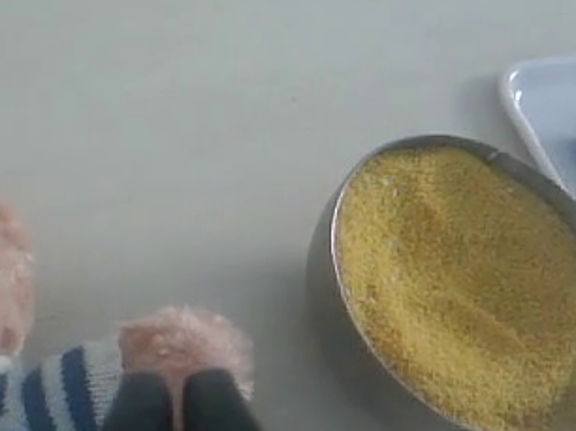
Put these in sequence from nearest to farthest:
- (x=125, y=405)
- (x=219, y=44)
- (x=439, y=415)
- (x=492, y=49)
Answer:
(x=125, y=405) → (x=439, y=415) → (x=219, y=44) → (x=492, y=49)

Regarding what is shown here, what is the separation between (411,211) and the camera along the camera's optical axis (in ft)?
1.477

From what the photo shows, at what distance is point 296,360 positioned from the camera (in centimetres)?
45.2

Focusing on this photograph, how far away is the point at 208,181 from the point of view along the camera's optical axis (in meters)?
0.488

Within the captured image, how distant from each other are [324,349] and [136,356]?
0.166 metres

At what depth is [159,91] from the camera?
50.7cm

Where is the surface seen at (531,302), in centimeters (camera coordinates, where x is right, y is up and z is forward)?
(11.3, -4.0, 45.5)

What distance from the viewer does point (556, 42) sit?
2.193ft

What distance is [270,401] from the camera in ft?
1.423

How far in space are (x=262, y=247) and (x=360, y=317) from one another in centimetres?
9.2

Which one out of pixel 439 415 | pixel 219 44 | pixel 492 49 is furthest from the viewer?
pixel 492 49

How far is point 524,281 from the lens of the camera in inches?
18.09

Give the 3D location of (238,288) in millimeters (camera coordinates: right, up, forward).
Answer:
(-25, -36, 460)

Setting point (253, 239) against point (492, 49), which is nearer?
point (253, 239)

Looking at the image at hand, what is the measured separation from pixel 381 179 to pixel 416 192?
0.83 inches

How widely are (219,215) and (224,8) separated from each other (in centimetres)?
15.1

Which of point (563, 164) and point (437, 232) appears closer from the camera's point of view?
point (437, 232)

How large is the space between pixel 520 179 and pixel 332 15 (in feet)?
0.599

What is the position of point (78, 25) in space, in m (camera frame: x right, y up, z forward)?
(-0.118, 0.107, 0.509)

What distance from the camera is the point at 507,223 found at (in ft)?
1.535

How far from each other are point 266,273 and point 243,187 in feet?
0.171

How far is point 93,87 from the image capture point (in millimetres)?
491

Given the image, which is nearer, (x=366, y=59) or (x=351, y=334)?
(x=351, y=334)
